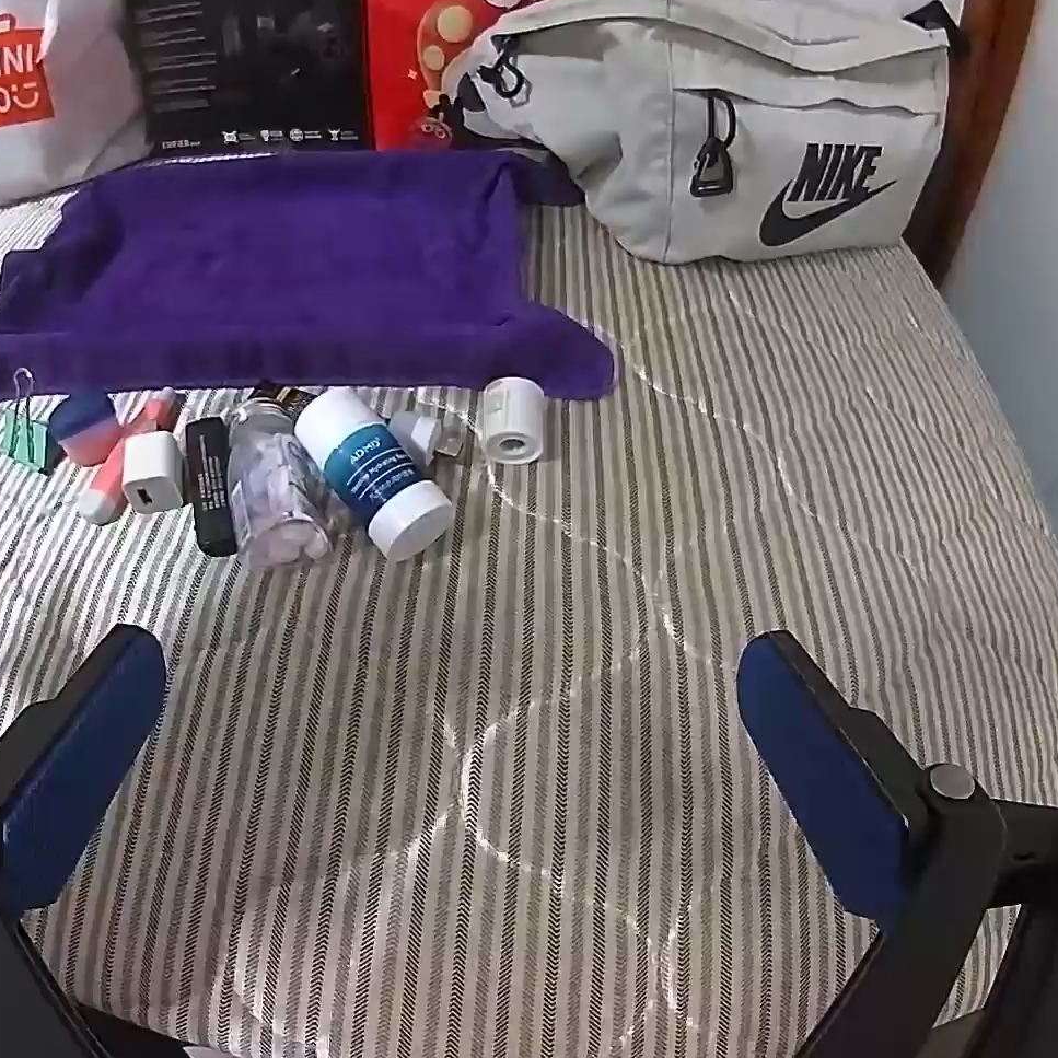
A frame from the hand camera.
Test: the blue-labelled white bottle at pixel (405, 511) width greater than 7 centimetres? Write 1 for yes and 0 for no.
0

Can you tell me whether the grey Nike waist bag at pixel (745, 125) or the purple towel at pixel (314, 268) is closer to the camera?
the grey Nike waist bag

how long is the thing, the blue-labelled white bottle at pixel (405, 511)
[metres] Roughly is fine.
0.08 metres

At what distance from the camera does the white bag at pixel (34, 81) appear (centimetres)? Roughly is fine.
42 centimetres

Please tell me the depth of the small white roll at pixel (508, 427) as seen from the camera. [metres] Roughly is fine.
0.30 metres

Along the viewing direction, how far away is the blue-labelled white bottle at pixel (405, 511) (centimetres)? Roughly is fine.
27 centimetres

